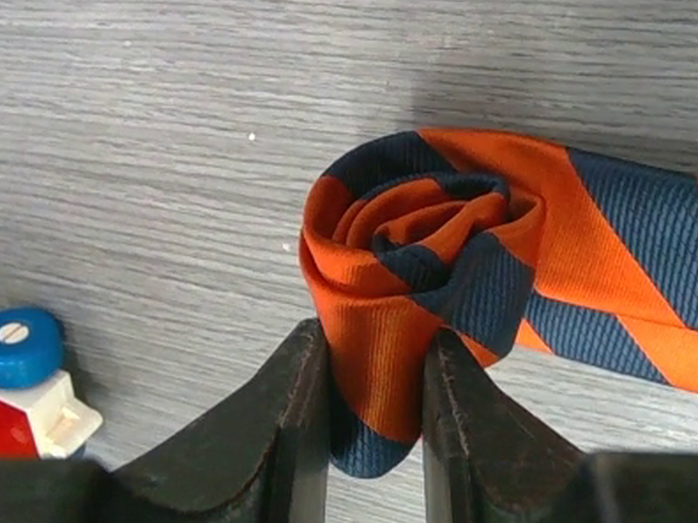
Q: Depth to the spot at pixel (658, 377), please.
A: 158 millimeters.
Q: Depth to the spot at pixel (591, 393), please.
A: 179 millimeters.
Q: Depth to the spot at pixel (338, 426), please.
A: 131 millimeters.
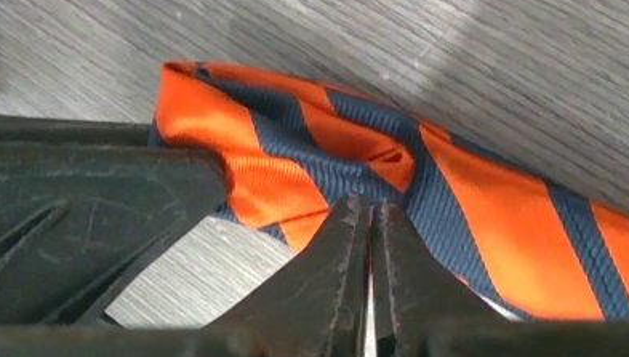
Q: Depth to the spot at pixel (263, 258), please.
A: 219 millimeters.
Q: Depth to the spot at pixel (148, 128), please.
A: 169 millimeters.
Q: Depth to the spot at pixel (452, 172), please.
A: 151 millimeters.
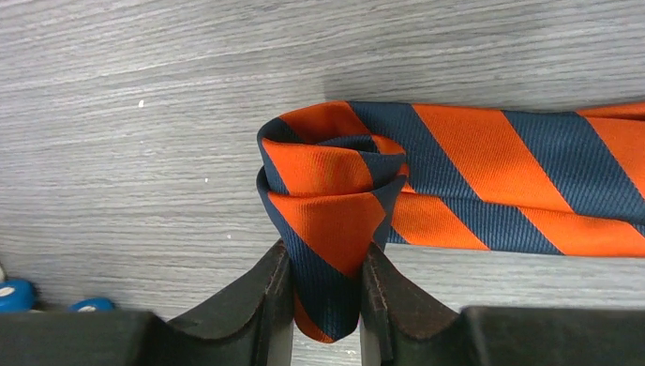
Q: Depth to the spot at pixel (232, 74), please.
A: 172 millimeters.
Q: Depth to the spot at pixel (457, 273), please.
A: 172 millimeters.
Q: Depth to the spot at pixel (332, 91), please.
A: 162 millimeters.
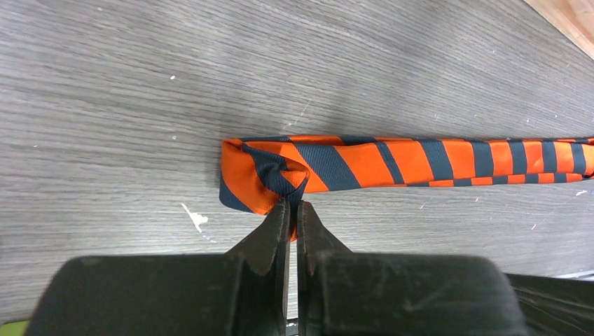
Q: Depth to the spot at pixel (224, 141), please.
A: 167 millimeters.
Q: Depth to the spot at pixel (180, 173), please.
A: 165 millimeters.
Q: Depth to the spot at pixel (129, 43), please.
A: 131 millimeters.
